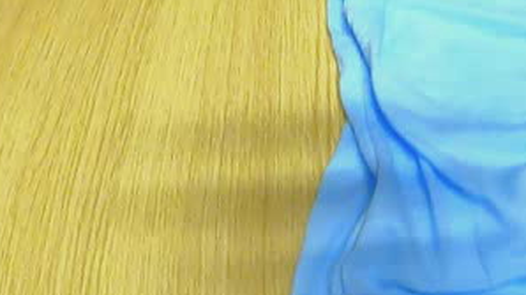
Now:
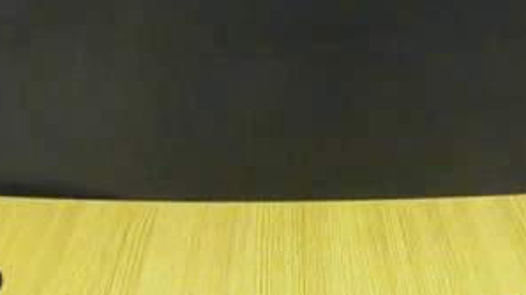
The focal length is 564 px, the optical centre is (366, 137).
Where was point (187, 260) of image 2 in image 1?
out of view
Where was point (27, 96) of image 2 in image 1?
out of view
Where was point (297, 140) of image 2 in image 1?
out of view
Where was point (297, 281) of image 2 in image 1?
out of view
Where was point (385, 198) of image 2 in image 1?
out of view
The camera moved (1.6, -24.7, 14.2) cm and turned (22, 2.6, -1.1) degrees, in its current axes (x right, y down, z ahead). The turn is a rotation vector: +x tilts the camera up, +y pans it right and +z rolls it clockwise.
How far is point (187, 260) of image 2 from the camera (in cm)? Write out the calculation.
Same point in image 1: out of view, so can't triangulate
Depth ≈ 49.9 cm
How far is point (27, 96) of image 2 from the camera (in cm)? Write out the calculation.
Same point in image 1: out of view, so can't triangulate
Depth ≈ 44.9 cm
